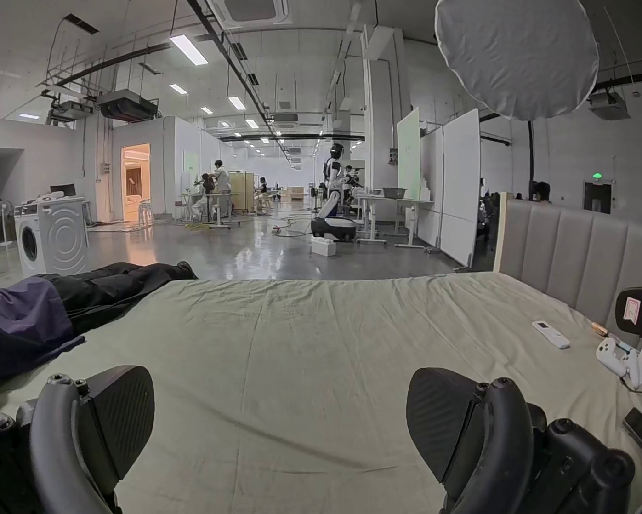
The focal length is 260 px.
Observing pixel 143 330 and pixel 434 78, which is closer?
pixel 143 330

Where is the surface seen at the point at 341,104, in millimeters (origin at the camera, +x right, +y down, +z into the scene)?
(710, -4308, 6655)

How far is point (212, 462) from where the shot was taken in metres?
0.263

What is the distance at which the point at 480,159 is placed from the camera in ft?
7.630

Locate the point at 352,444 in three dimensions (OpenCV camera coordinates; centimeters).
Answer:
(5.6, 27.5, 32.3)

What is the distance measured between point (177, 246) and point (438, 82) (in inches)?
296.43

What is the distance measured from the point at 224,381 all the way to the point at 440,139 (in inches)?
152.75

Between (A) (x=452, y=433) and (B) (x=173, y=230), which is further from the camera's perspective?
(B) (x=173, y=230)

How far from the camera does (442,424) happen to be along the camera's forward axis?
0.082 metres

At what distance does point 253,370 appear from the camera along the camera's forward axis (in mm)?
480

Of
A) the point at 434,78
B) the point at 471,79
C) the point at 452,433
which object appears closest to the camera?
the point at 452,433

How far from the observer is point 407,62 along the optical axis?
5.463 m

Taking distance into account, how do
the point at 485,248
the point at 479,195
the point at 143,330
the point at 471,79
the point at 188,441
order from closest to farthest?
the point at 188,441 < the point at 143,330 < the point at 471,79 < the point at 479,195 < the point at 485,248

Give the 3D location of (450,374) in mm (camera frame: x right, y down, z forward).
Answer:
(53, 47, 92)

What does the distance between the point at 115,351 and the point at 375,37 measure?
4.912 meters

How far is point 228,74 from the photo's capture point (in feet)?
18.655

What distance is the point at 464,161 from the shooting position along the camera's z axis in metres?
2.674

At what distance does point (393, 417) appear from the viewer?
0.377m

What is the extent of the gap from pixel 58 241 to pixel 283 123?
6.915 metres

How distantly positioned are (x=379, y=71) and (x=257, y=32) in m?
3.194

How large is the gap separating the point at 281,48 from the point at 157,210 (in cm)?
558.6

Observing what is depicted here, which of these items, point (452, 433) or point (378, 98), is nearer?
point (452, 433)

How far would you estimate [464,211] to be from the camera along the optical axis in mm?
2767
